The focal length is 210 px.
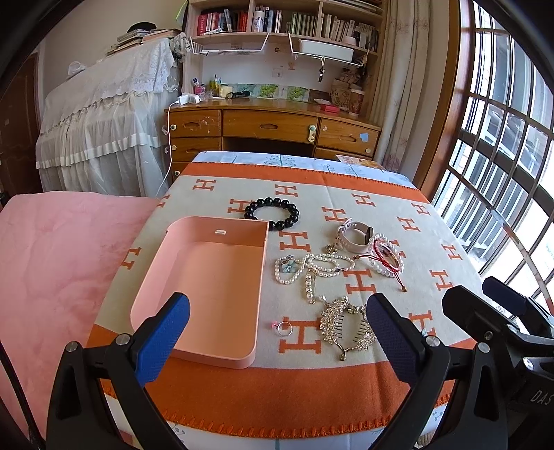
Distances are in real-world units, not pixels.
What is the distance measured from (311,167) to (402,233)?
0.973ft

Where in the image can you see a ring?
(284, 328)

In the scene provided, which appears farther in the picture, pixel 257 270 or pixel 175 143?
pixel 175 143

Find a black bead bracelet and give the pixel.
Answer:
[274,213]

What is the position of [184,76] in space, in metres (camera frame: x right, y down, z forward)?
(-0.572, -0.998, 0.973)

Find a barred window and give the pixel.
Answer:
[502, 156]

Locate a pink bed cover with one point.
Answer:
[59, 263]

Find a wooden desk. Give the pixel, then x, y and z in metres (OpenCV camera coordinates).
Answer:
(274, 125), at (-0.008, -0.557, 0.977)

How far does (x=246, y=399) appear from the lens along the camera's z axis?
157 mm

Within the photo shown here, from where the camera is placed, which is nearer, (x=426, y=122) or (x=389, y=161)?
(x=426, y=122)

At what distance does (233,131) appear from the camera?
1.006m

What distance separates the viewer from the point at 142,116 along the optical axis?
0.877m

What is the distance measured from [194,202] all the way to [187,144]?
873 mm

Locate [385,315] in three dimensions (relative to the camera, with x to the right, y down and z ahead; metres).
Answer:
(0.052, 0.038, 0.085)

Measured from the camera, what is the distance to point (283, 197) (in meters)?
0.415

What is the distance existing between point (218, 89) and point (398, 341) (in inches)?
61.41

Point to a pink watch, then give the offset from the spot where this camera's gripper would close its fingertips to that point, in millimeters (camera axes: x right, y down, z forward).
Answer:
(353, 234), offset (135, -37, 220)

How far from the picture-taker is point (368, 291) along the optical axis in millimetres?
263

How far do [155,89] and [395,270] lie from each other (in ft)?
4.589

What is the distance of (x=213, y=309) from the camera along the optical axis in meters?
0.228

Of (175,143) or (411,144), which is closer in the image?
(411,144)

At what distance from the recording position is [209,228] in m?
0.285

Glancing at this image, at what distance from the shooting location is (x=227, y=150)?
44.08 inches
